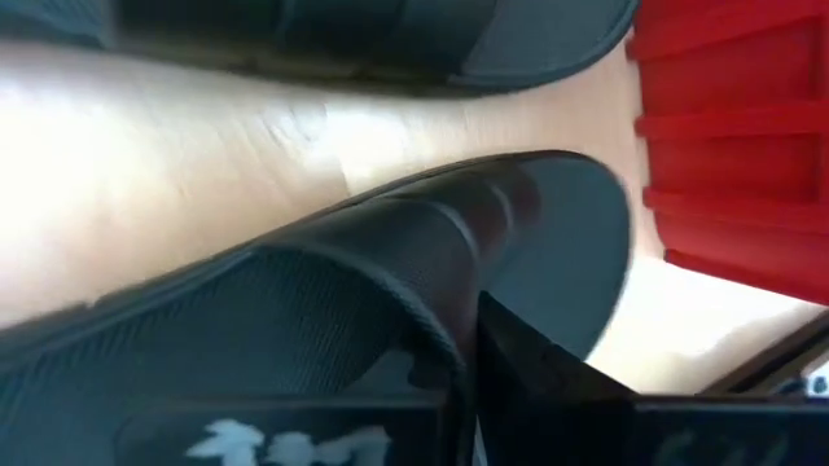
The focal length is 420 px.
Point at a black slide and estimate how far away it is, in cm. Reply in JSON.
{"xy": [286, 36], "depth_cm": 10.6}
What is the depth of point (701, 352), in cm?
21.6
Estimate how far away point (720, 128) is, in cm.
14.5
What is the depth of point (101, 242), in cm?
11.8
